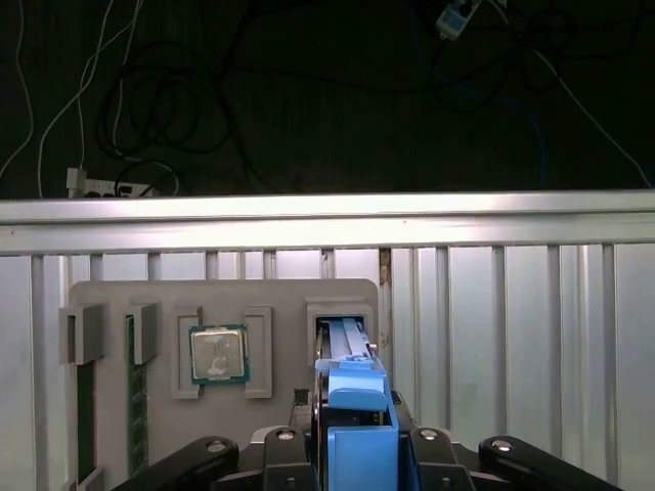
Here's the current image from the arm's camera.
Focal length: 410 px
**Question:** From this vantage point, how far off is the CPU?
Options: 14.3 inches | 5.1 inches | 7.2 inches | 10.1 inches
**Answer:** 10.1 inches

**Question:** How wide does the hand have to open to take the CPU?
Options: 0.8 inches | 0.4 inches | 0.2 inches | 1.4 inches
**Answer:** 1.4 inches

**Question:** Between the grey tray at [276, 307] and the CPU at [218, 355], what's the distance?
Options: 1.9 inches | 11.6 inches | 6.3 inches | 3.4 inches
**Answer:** 1.9 inches

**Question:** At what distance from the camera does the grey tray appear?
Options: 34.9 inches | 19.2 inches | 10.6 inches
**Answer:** 10.6 inches

